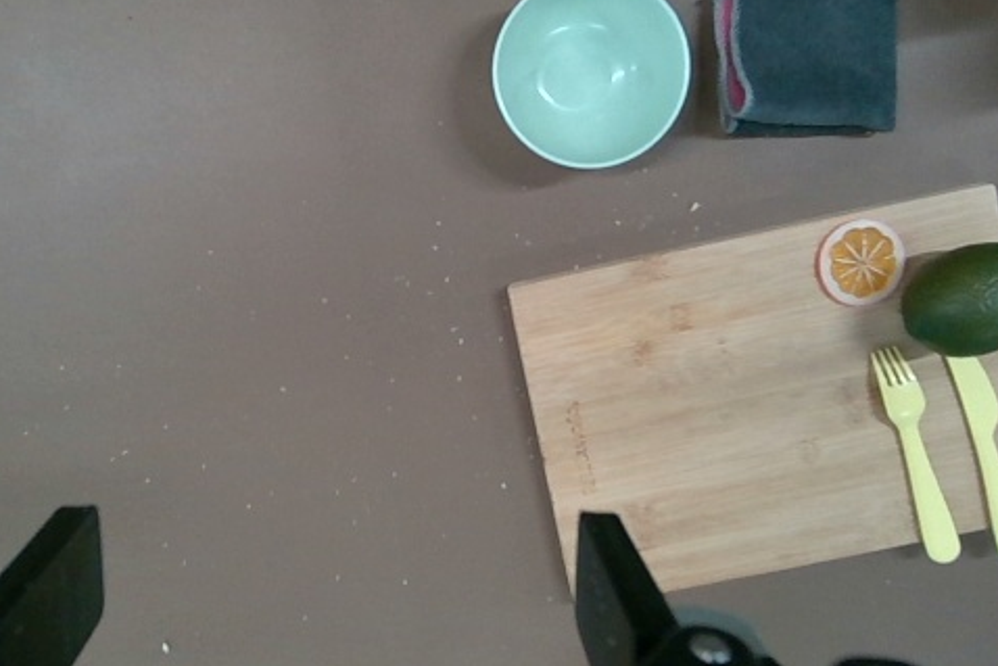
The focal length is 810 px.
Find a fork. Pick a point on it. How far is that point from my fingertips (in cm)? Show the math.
Where the fingertips would meet: at (346, 531), depth ≈ 16.4 cm
Fork: at (915, 449), depth ≈ 54.4 cm
Forward = object depth - fingertip depth = 54.4 - 16.4 = 38.0 cm
Right of the fingertips ≈ 36.1 cm
Down from the fingertips ≈ 8.5 cm
Straight-line distance = sqrt(forward^2 + right^2 + down^2) = sqrt(38.0^2 + 36.1^2 + 8.5^2) = 53.1 cm
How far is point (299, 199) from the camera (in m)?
0.56
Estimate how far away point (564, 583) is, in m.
0.58
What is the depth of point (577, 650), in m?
0.59
